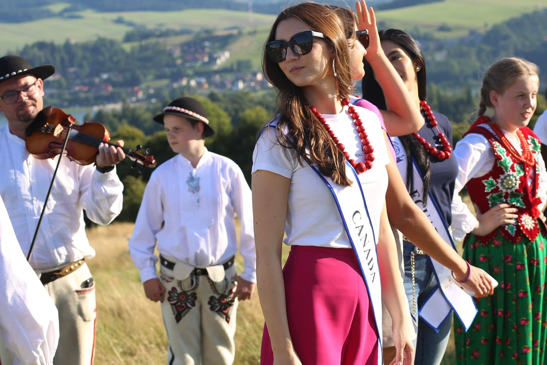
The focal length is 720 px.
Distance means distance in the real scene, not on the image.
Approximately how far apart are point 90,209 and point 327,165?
2200mm

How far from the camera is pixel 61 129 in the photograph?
13.9ft

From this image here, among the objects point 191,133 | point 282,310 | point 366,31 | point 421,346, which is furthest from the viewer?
point 191,133

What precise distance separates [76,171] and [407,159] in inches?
78.4

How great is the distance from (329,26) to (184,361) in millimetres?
3024

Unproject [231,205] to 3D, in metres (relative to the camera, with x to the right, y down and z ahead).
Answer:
(-0.30, 0.16, 5.07)

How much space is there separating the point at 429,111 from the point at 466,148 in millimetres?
364

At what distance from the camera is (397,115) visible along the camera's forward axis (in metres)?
3.20

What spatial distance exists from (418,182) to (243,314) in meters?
3.99

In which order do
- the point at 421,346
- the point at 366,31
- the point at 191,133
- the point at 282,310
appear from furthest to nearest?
the point at 191,133 → the point at 421,346 → the point at 366,31 → the point at 282,310

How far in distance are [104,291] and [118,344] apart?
7.29 ft

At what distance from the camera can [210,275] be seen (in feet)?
15.8

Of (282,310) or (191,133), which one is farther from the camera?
(191,133)

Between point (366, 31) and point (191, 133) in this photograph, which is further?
point (191, 133)

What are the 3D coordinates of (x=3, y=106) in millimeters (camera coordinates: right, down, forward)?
(-1599, -449, 4235)

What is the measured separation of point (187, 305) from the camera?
4.86m

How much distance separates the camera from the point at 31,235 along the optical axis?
4.04 meters

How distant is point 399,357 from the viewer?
274 cm

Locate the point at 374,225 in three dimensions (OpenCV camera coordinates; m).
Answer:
(0.36, 0.15, 2.58)

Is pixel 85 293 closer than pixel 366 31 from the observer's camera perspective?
No

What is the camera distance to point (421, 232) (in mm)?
3003

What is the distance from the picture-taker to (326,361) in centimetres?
237

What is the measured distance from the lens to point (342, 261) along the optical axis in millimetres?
2450
